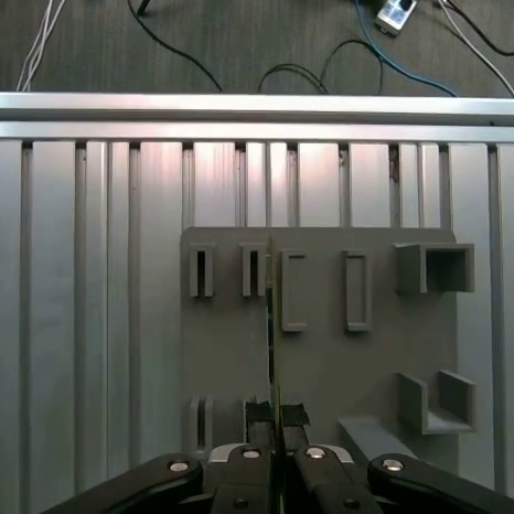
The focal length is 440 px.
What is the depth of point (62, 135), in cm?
32.6
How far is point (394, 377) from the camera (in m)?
0.323
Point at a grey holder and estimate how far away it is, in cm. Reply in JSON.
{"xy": [450, 417], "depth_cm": 29.9}
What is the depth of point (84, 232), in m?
0.327
